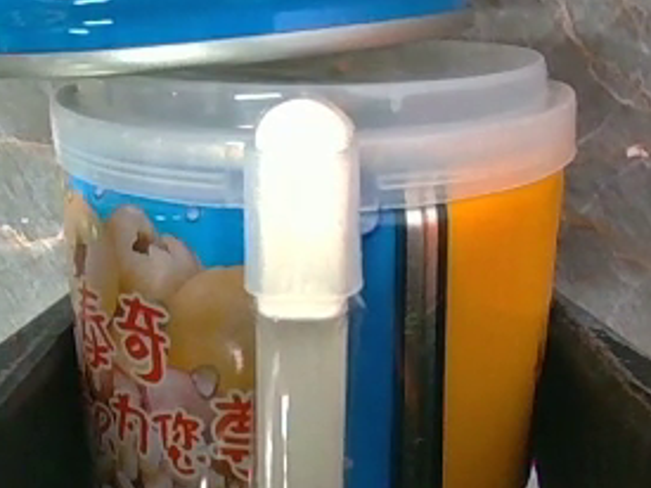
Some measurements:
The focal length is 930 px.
In this image, the depth of the spot at pixel <67, 69> is roughly 3.7 inches.
In this image, the depth of the spot at pixel <420, 143> is roughly 3.6 inches.
In this image, the depth of the spot at pixel <185, 306> is roughly 3.8 inches.
In this image, the depth of the spot at pixel <597, 309> is roughly 6.3 inches.
In this image, the depth of the spot at pixel <334, 474> is roughly 3.8 inches.
In this image, the depth of the spot at pixel <391, 418> is roughly 4.0 inches.
